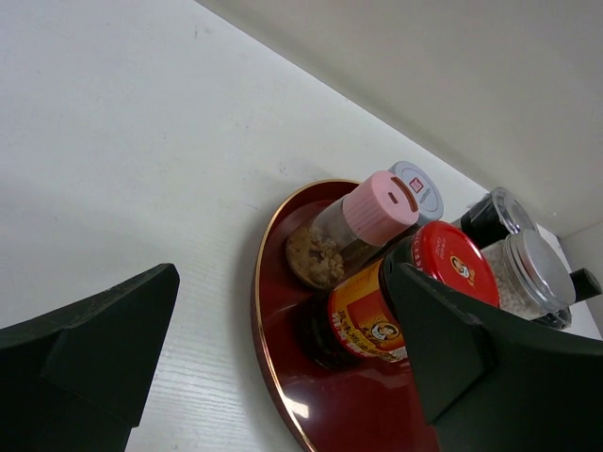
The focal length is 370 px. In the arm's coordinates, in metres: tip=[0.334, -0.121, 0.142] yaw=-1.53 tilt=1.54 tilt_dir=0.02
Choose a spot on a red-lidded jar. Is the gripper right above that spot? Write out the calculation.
Red-lidded jar: at (349, 325)
Going straight down, the gripper lands at: (174, 358)
Gap right in the image: about 0.091 m
Gap up in the image: about 0.020 m
Image right, in the arm's axes = (cos(yaw), sin(yaw)) = (cos(-1.53), sin(-1.53)) = (0.041, -0.999)
Image up, in the arm's axes = (-sin(yaw), cos(yaw)) = (0.999, 0.041)
Move = gap right * image right + gap up * image up = 0.091 * (0.041, -0.999) + 0.020 * (0.999, 0.041) = (0.024, -0.090) m
Target = tip + move = (0.334, -0.121) + (0.024, -0.090) = (0.358, -0.211) m
Length of the move = sqrt(0.024^2 + (-0.090)^2) = 0.093 m
Lined up (within 0.02 m)? 0.093 >= 0.02, so no
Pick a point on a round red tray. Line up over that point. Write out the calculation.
Round red tray: at (363, 409)
Going straight down, the gripper lands at: (174, 358)
Gap right in the image: about 0.155 m
Gap up in the image: about -0.014 m
Image right, in the arm's axes = (cos(yaw), sin(yaw)) = (cos(-1.53), sin(-1.53)) = (0.041, -0.999)
Image up, in the arm's axes = (-sin(yaw), cos(yaw)) = (0.999, 0.041)
Move = gap right * image right + gap up * image up = 0.155 * (0.041, -0.999) + (-0.014) * (0.999, 0.041) = (-0.008, -0.155) m
Target = tip + move = (0.334, -0.121) + (-0.008, -0.155) = (0.326, -0.276) m
Length of the move = sqrt((-0.008)^2 + (-0.155)^2) = 0.155 m
Lined up before the move (within 0.02 m)? 0.155 >= 0.02, so no
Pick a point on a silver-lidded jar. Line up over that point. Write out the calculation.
Silver-lidded jar: at (534, 284)
Going straight down, the gripper lands at: (174, 358)
Gap right in the image: about 0.175 m
Gap up in the image: about 0.036 m
Image right, in the arm's axes = (cos(yaw), sin(yaw)) = (cos(-1.53), sin(-1.53)) = (0.041, -0.999)
Image up, in the arm's axes = (-sin(yaw), cos(yaw)) = (0.999, 0.041)
Move = gap right * image right + gap up * image up = 0.175 * (0.041, -0.999) + 0.036 * (0.999, 0.041) = (0.043, -0.173) m
Target = tip + move = (0.334, -0.121) + (0.043, -0.173) = (0.377, -0.294) m
Length of the move = sqrt(0.043^2 + (-0.173)^2) = 0.178 m
Lined up before the move (within 0.02 m)? 0.178 >= 0.02, so no
